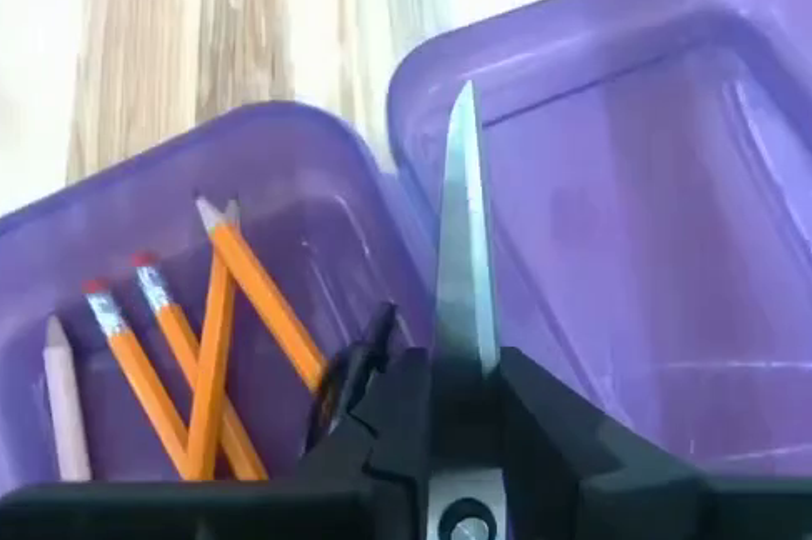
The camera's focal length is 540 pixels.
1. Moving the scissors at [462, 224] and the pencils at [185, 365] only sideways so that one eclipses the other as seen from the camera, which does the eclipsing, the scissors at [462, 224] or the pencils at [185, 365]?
the scissors
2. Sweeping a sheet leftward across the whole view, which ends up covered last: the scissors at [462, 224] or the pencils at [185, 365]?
the pencils
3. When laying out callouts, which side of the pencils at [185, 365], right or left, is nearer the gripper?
right
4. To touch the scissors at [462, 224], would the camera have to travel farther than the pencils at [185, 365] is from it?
no
